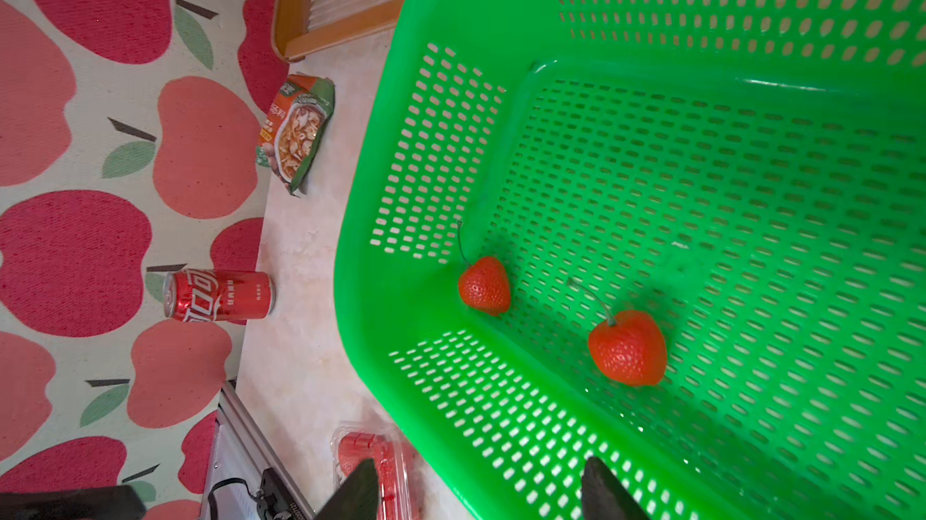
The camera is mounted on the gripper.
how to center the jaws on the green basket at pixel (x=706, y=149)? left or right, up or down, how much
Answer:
right 0.131 meters / up 0.065 meters
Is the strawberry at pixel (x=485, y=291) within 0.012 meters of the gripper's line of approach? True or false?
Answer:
false
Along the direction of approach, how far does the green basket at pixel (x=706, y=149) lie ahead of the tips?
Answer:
0.147 meters
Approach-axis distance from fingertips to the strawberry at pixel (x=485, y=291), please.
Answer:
0.162 meters
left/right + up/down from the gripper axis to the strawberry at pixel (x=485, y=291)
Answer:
right 0.008 meters / down 0.027 meters
